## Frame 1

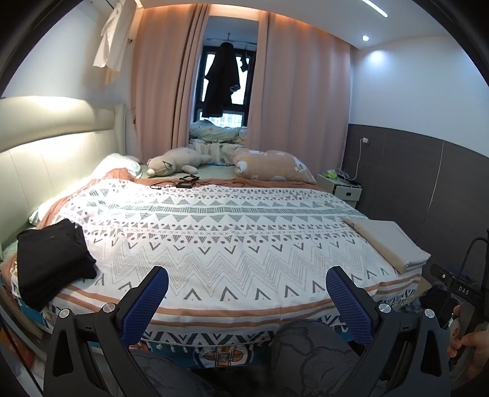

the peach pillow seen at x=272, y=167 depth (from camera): 1.5 m
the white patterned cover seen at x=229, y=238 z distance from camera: 0.6 m
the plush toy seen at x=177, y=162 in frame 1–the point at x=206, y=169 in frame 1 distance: 0.3 m
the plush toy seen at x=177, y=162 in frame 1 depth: 1.5 m
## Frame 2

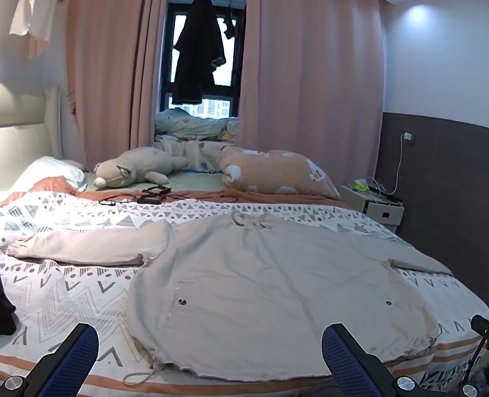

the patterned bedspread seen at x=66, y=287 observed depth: 0.5 m
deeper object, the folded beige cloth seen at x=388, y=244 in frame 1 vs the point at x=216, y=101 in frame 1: the point at x=216, y=101 in frame 1
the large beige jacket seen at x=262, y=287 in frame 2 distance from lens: 0.6 m
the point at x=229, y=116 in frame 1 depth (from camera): 2.7 m
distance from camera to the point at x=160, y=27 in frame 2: 1.6 m
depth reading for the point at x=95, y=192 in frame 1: 0.7 m
